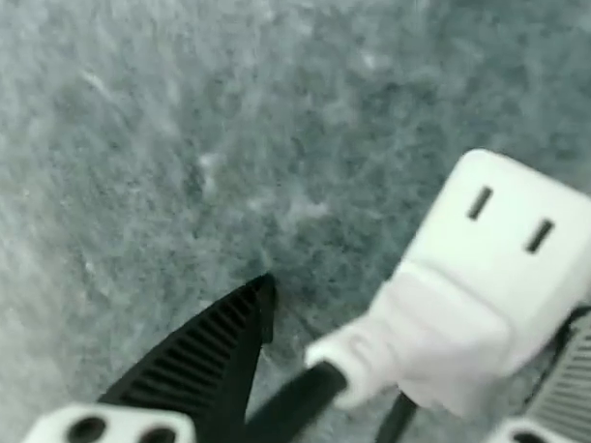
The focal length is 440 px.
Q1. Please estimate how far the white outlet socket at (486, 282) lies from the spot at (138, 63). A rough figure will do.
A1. Roughly 9 cm

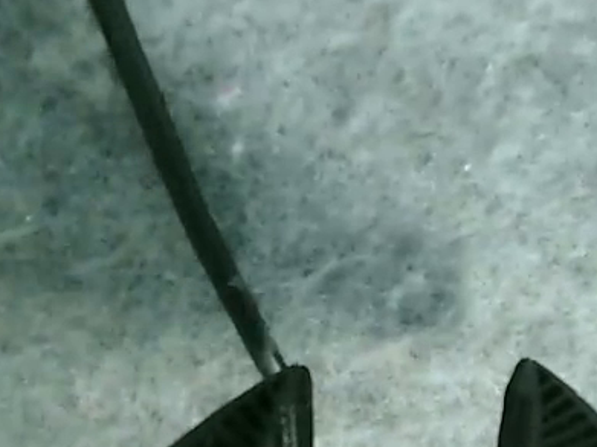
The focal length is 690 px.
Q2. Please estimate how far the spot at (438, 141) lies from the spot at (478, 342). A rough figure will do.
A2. Roughly 4 cm

